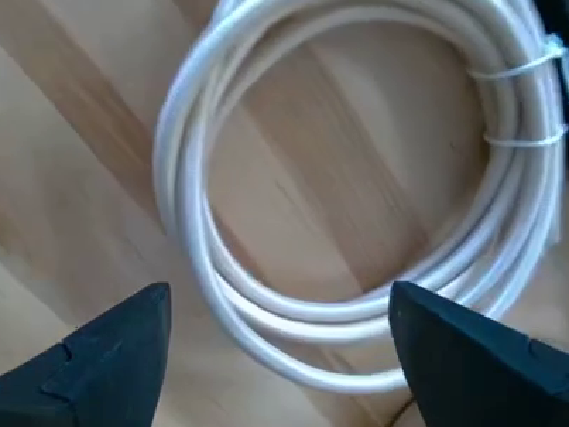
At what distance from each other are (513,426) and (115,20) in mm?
128

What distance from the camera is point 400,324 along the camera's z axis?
0.103 meters

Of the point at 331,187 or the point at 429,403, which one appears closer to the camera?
the point at 429,403

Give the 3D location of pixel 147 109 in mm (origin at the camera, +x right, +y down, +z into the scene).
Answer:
(-41, -31, 133)

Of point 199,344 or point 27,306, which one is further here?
point 199,344

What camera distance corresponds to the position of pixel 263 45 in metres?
0.133

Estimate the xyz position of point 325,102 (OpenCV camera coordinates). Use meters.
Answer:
(0.013, -0.036, 0.153)

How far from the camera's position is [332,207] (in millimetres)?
167

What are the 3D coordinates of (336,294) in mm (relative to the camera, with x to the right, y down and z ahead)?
(20, 32, 180)

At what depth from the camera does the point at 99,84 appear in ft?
0.415

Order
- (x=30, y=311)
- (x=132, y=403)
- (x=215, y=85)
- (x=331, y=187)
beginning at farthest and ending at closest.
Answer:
1. (x=331, y=187)
2. (x=30, y=311)
3. (x=215, y=85)
4. (x=132, y=403)

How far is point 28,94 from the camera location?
4.75 inches

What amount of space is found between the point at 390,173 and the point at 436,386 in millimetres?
95

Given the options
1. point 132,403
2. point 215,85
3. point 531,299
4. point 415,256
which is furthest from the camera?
point 531,299

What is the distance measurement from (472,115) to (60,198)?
146 millimetres

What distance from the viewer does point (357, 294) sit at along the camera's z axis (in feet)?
0.603

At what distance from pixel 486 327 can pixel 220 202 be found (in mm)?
91

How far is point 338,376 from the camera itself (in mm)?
155

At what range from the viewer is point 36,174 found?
0.419ft

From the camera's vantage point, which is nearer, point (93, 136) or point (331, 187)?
point (93, 136)

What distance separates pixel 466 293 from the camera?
0.570ft

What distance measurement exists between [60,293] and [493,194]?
6.11 inches

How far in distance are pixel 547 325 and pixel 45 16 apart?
0.794ft
